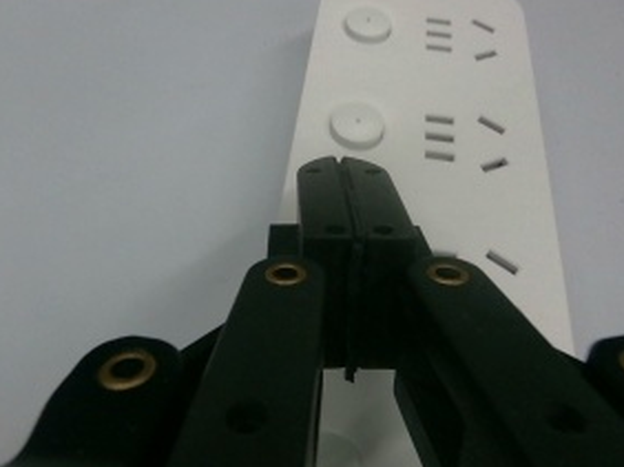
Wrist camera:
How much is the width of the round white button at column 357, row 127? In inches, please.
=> 0.6in.
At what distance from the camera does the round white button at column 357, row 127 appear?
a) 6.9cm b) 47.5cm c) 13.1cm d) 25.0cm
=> c) 13.1cm
